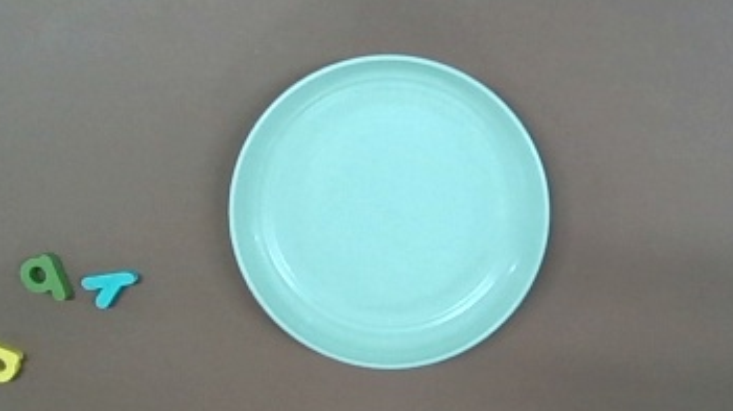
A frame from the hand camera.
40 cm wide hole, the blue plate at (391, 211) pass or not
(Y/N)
Y
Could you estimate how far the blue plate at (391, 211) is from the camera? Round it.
I'd say 52 cm.
